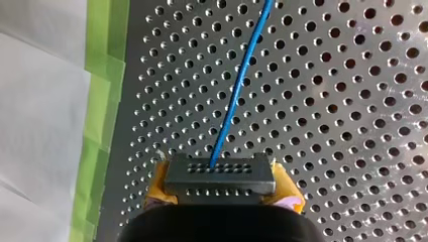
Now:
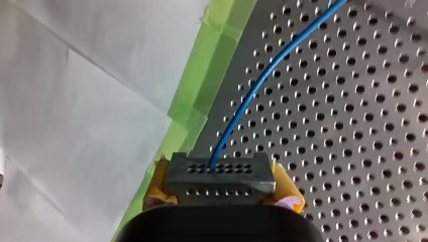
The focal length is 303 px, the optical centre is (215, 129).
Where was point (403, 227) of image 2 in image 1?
[342, 136]
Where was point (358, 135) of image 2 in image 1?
[280, 47]
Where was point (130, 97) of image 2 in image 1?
[43, 58]
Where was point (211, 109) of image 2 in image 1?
[126, 52]
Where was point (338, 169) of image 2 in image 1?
[267, 90]
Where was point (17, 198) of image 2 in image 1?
out of view
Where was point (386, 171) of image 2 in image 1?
[315, 81]
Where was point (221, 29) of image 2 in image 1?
out of view
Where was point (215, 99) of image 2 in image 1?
[127, 39]
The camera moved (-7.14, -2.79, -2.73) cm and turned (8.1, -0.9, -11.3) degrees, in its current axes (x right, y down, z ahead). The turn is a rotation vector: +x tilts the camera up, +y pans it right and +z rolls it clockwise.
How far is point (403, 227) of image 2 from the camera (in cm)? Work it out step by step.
Same point in image 1: (342, 136)
Lens distortion: small
Without the rotation = (342, 136) rotated by (-8.1, 0.9, 11.3) degrees = (342, 205)
Parallax in x = 342 - 403 = -61 px
Pixels from centre = 342 - 215 = 127 px
Depth = (focal length * move right - pixels from centre * move ahead) / parallax = (303 * (-7.14) - 127 * (-2.73)) / (-61) = (-2163.42 - (-346.71)) / (-61) = -1816.71 / (-61) = 29.8 cm
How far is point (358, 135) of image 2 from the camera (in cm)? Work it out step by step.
Same point in image 1: (280, 47)
Lens distortion: small
Without the rotation = (280, 47) rotated by (-8.1, 0.9, 11.3) degrees = (294, 105)
Parallax in x = 294 - 358 = -64 px
Pixels from centre = 294 - 215 = 79 px
Depth = (focal length * move right - pixels from centre * move ahead) / parallax = (303 * (-7.14) - 79 * (-2.73)) / (-64) = (-2163.42 - (-215.67)) / (-64) = -1947.75 / (-64) = 30.4 cm
